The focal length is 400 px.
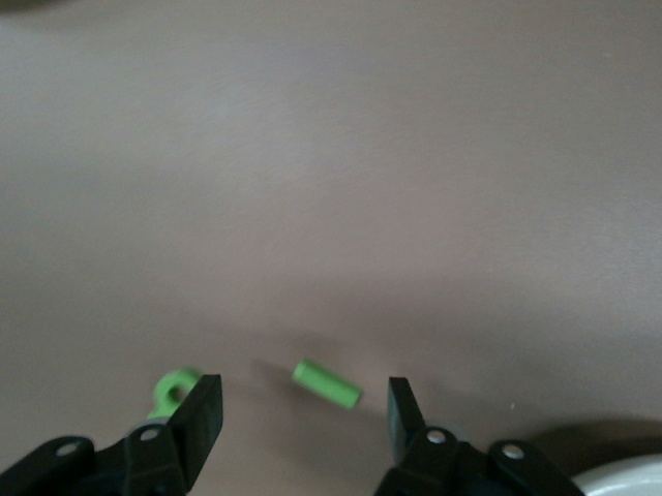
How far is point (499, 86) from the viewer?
6.93 inches

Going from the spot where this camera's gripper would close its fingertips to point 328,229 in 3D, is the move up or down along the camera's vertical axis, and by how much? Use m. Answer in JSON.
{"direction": "up", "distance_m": 0.069}

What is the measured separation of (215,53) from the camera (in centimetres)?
18.8

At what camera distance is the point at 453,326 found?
0.18m

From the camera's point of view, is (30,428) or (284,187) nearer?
(284,187)

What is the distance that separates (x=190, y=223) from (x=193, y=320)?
0.05 meters

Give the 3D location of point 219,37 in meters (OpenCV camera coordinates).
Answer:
(-0.054, -0.100, 0.187)

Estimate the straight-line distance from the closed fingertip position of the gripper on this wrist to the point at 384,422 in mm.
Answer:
51

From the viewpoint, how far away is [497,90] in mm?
176

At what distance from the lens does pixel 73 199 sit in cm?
20.1

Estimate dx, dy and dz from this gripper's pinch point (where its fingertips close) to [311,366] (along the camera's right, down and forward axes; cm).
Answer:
(0.0, -0.4, 2.7)

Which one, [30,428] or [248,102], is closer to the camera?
[248,102]

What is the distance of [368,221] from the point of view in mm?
186

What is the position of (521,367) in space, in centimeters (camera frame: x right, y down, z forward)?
(8.7, 5.4, 18.3)

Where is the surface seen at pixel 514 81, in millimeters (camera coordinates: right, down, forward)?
(80, -74, 175)

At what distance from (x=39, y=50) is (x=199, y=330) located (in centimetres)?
16.0

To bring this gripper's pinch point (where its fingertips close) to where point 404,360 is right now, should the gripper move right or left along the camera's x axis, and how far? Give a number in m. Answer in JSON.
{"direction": "right", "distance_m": 0.044}

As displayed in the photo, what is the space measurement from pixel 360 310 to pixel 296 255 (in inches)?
1.57

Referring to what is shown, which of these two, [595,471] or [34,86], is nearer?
[595,471]

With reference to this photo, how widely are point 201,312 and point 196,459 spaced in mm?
82

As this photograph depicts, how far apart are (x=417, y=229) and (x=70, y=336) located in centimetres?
18.4

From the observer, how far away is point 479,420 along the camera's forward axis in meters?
0.19

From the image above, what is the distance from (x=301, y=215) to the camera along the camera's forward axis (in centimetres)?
18.9

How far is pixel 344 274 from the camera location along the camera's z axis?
7.44 inches

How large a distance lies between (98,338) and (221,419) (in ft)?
0.30
